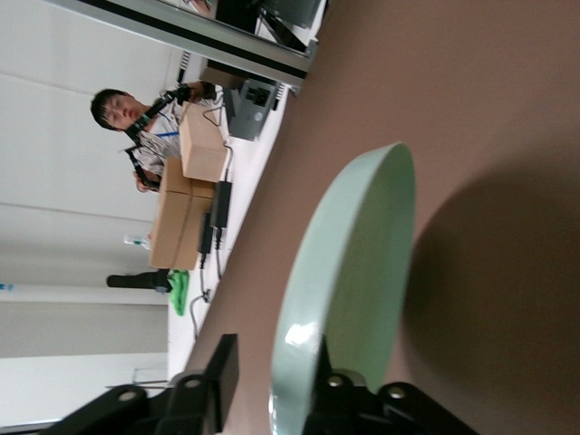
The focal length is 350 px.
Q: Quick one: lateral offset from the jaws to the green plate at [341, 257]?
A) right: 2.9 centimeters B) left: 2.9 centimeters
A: A
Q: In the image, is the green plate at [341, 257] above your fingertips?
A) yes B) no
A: A
